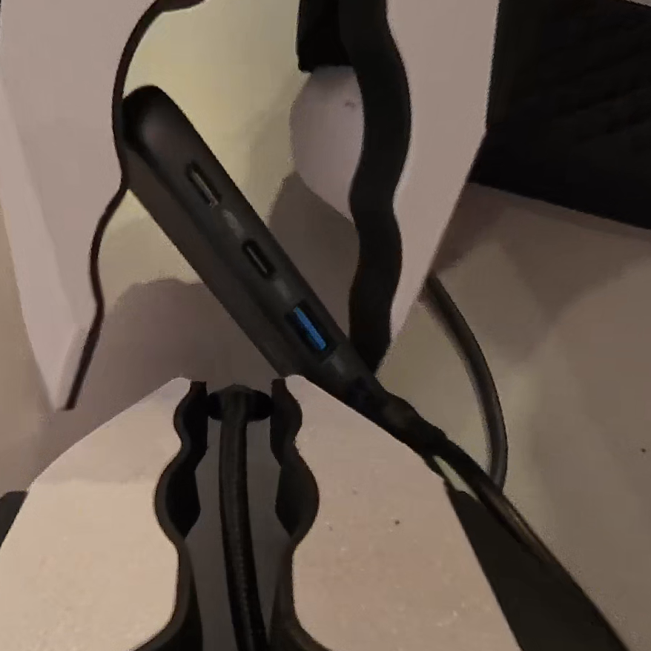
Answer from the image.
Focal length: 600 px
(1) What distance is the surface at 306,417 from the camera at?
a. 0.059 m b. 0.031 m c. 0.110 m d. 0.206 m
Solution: c
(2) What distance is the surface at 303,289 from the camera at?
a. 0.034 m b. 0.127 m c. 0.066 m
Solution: b
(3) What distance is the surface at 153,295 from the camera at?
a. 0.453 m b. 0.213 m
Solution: b
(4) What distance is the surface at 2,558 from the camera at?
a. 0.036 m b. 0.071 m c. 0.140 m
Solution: b
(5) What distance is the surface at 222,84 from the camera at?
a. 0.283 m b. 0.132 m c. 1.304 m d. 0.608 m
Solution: a
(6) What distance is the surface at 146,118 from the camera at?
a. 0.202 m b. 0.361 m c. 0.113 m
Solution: c
